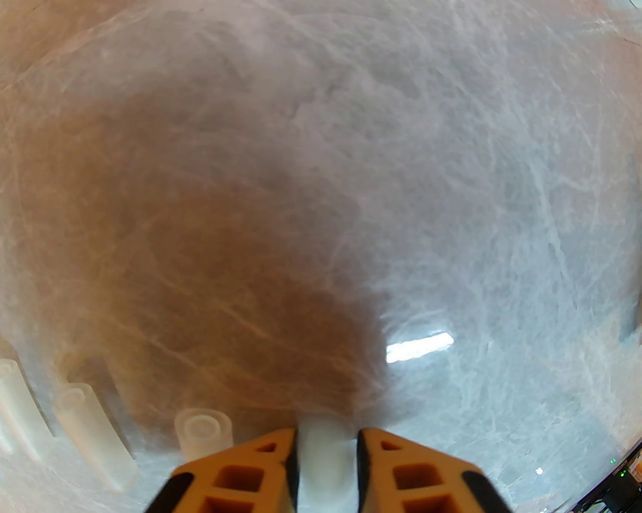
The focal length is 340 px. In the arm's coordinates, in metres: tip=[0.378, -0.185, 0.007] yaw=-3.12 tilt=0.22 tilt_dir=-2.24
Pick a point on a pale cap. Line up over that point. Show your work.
Pale cap: at (326, 463)
Spot straight below the gripper: (302, 425)
Gap right in the image ≈ 0.008 m
Gap up in the image ≈ -0.018 m
Image right, in the arm's axes = (cos(yaw), sin(yaw)) = (cos(-3.12), sin(-3.12)) = (-1.000, -0.022)
Image up, in the arm's axes = (-sin(yaw), cos(yaw)) = (0.022, -1.000)
Move = gap right · image right + gap up · image up = 0.008 · (-1.000, -0.022) + (-0.018) · (0.022, -1.000) = (-0.008, 0.018) m
Goal = tip + move = (0.378, -0.185) + (-0.008, 0.018) = (0.370, -0.167) m
Length of the move = √((-0.008)² + 0.018²) = 0.01970 m
Lined up already (within 0.02 m)? 0.01970 < 0.02, so yes
